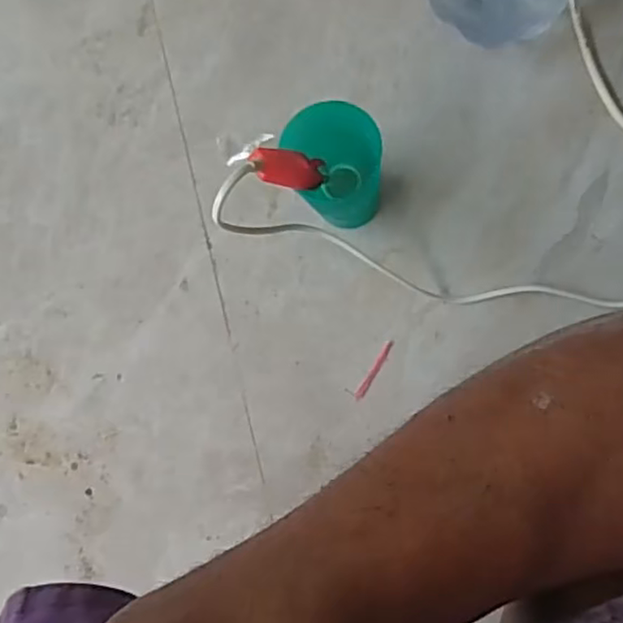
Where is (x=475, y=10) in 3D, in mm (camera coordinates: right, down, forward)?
(145, -261, 563)

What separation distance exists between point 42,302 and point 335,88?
33.9 centimetres

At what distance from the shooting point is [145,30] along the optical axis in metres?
0.655

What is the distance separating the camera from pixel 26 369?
62.4 centimetres

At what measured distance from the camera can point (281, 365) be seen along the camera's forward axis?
0.585 meters

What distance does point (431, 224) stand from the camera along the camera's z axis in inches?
22.74

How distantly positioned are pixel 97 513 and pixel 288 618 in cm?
50.1

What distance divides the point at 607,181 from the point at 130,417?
1.557ft

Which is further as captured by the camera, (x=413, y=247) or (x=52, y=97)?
(x=52, y=97)

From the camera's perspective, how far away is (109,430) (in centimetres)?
60.5

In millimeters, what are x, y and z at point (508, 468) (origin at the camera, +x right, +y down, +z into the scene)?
(51, 40, 161)

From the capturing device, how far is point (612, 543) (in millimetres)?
161

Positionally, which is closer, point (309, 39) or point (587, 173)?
point (587, 173)

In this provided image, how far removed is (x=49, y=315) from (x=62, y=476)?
14.9 cm

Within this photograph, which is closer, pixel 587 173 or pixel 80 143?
pixel 587 173

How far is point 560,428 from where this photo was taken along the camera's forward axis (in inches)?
6.41

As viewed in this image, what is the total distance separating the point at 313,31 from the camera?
62.0 centimetres

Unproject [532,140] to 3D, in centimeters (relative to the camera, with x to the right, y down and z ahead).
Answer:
(20.0, -15.3, 57.1)

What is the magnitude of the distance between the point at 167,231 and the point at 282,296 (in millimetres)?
126

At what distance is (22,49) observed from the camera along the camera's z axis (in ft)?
2.212

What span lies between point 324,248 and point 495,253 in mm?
153
